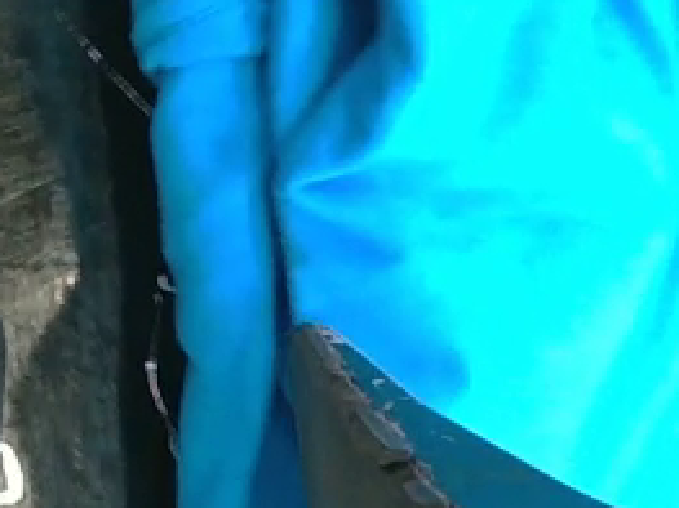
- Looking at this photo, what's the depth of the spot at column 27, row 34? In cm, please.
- about 17.1cm
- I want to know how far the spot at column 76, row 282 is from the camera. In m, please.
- about 0.181m
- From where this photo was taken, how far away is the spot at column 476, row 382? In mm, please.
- about 182mm
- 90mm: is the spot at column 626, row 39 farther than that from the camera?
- yes
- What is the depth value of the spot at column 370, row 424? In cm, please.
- about 10.7cm
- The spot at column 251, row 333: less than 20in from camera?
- yes
